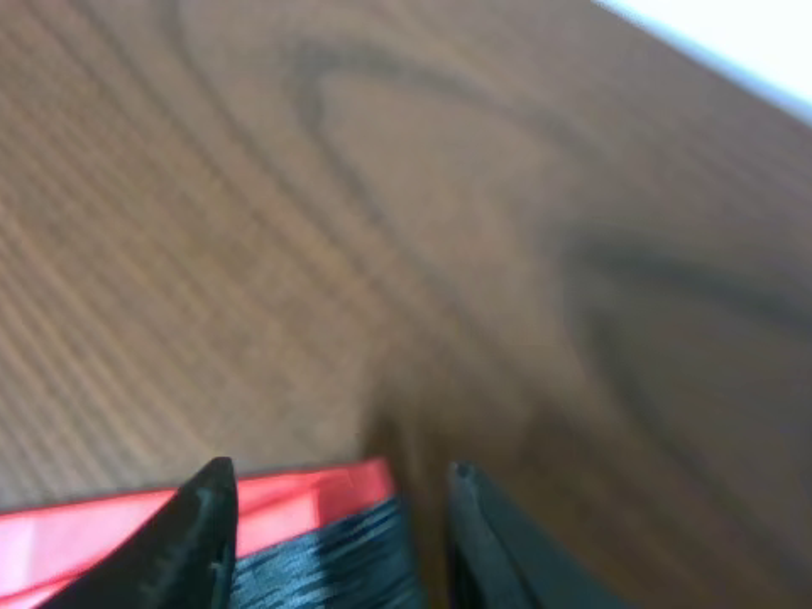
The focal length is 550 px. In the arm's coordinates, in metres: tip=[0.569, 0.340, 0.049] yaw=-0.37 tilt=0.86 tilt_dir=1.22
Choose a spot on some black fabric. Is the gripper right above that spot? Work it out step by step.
Black fabric: pixel (340, 567)
Where the gripper would land: (345, 519)
Offset right in the picture ≈ -0.001 m
Offset up in the picture ≈ -0.011 m
Picture right, in the arm's axes = (cos(yaw), sin(yaw)) = (cos(-0.37), sin(-0.37)) = (0.932, -0.362)
Picture up, in the arm's axes = (-sin(yaw), cos(yaw)) = (0.362, 0.932)
Move = offset right · picture right + offset up · picture up = -0.001 · (0.932, -0.362) + (-0.011) · (0.362, 0.932) = (-0.005, -0.010) m
New position = tip + move = (0.569, 0.340) + (-0.005, -0.010) = (0.564, 0.330) m
Length of the move = √((-0.005)² + (-0.010)²) = 0.011 m
Lined up (within 0.02 m)? 0.011 < 0.02, so yes
